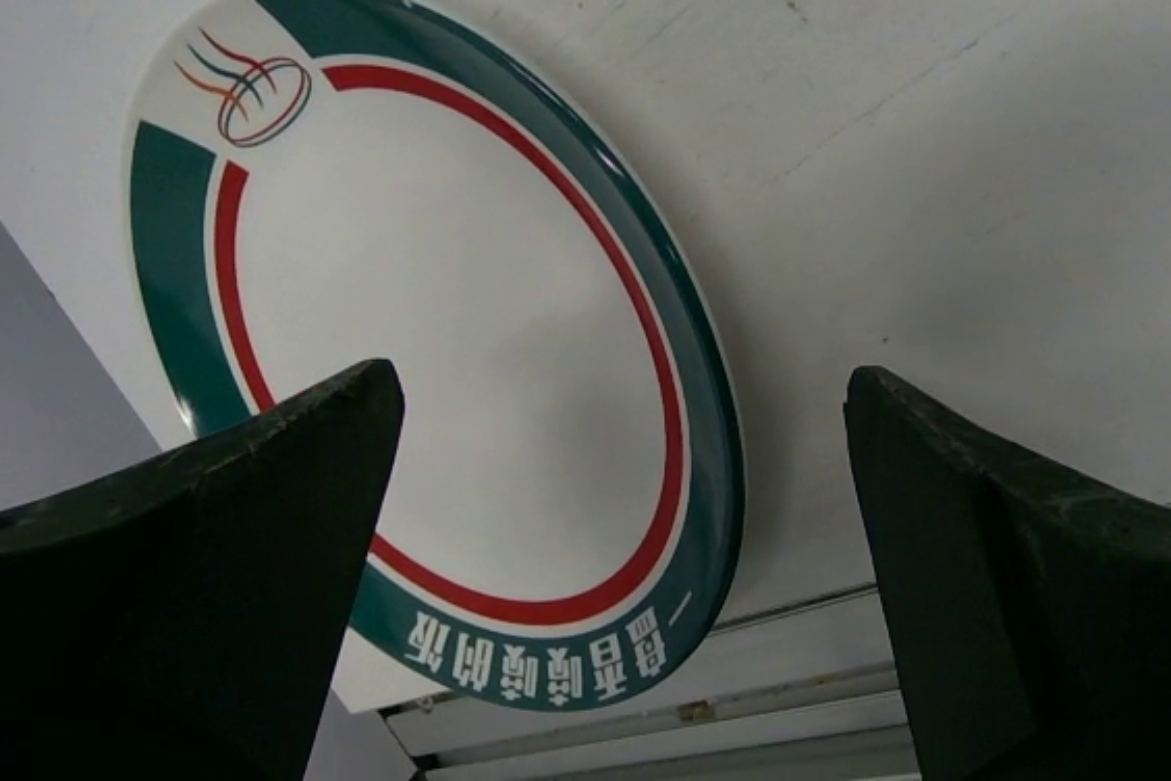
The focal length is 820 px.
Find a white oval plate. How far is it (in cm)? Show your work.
Position in the image: (362, 183)
Edges: (185, 23), (693, 648)
Size in pixels = √((693 - 185)² + (648 - 23)²) = 805 px
Physical size ≈ 18.7 cm
Depth = focal length · physical size / size in pixels = 820 · 18.7 / 805 = 19.0 cm
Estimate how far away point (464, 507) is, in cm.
23.7
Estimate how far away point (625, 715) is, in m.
0.262
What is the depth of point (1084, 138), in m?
0.131
